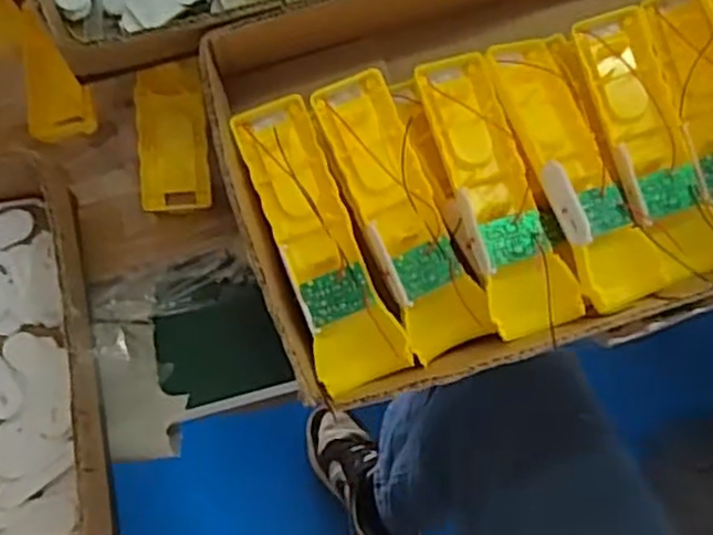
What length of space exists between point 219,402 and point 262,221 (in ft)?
0.410

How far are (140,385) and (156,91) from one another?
181mm

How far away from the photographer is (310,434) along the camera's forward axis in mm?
1154

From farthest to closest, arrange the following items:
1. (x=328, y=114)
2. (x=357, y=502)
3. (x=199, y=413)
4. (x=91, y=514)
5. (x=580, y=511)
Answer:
(x=357, y=502), (x=580, y=511), (x=199, y=413), (x=328, y=114), (x=91, y=514)

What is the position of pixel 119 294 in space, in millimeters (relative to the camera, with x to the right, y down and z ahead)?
(-145, 17, 468)

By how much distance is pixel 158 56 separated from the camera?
394 mm

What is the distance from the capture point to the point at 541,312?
395 millimetres

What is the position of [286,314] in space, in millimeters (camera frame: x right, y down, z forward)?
(-36, 24, 392)

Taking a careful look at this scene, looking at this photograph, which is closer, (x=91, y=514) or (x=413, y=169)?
(x=91, y=514)

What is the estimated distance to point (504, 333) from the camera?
1.311ft

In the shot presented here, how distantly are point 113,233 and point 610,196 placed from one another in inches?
11.76

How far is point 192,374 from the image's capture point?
461mm

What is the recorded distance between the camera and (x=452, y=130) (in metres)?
0.431

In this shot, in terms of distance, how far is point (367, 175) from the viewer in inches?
16.61

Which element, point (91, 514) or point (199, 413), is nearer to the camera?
point (91, 514)

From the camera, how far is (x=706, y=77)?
0.440 meters

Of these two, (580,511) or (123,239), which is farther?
(580,511)

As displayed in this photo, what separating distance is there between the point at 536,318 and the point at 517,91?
138 mm

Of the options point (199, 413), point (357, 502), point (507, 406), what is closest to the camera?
point (199, 413)

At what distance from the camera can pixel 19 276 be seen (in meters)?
0.447

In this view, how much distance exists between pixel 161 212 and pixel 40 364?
116 mm

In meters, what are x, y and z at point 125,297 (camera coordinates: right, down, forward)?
(-0.142, 0.019, 0.469)

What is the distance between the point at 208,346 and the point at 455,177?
7.27 inches
